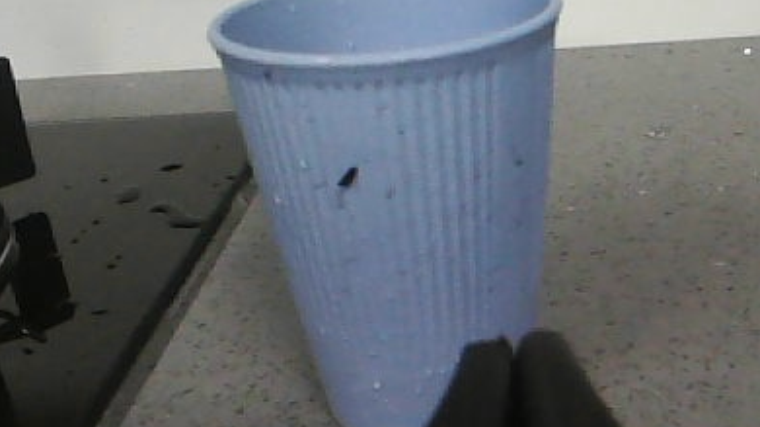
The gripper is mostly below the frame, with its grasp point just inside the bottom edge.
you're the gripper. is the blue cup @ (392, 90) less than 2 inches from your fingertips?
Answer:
nope
